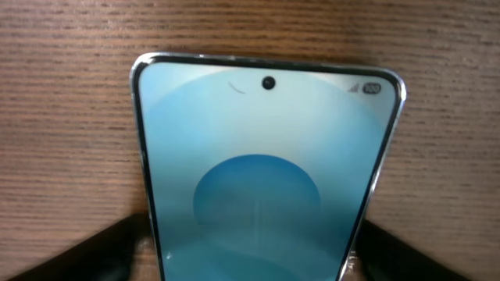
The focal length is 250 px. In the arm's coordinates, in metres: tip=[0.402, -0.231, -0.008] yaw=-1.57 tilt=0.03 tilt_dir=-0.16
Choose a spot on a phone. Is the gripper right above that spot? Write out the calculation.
Phone: pixel (266, 131)
Spot straight below the gripper: (248, 230)
Offset right in the image ≈ 0.005 m
Offset up in the image ≈ 0.045 m
Image right, in the arm's axes = (cos(yaw), sin(yaw)) = (cos(-1.57), sin(-1.57)) = (0.001, -1.000)
Image up, in the arm's axes = (-sin(yaw), cos(yaw)) = (1.000, 0.001)
Move = offset right × image right + offset up × image up = 0.005 × (0.001, -1.000) + 0.045 × (1.000, 0.001) = (0.045, -0.005) m
Goal = tip + move = (0.402, -0.231) + (0.045, -0.005) = (0.447, -0.236) m
Length of the move = √(0.045² + (-0.005)²) = 0.045 m
Lined up (within 0.02 m)? 0.045 ≥ 0.02, so no
